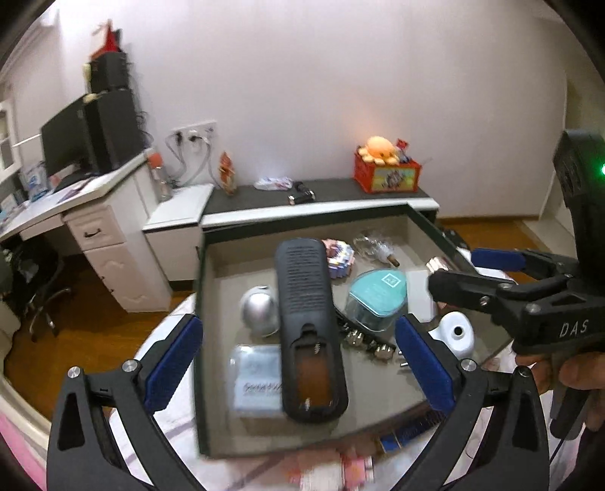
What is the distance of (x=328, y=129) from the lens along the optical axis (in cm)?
112.9

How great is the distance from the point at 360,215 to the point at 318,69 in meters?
1.057

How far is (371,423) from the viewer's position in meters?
0.142

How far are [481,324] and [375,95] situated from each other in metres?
1.260

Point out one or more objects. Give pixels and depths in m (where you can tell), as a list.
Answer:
- tray [202,340]
- clear flat packet [253,372]
- silver ball [261,310]: 0.189 m
- black remote [308,325]: 0.156 m

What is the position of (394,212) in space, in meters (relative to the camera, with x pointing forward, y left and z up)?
(0.308, -0.137, 0.051)

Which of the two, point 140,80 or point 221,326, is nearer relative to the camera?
point 221,326

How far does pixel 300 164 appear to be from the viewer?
4.054 feet

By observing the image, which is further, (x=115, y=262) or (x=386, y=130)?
(x=386, y=130)

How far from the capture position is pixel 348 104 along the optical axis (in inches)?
41.23

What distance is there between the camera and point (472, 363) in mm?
60

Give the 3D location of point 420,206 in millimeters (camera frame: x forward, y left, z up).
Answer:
(1039, -619, 210)

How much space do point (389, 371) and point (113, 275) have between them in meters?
1.190

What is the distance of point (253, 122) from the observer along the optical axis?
1.058 metres

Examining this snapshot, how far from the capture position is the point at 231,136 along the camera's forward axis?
108.9 centimetres

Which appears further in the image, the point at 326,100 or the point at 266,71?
the point at 326,100

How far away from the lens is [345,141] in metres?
1.178

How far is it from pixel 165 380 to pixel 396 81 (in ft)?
4.787
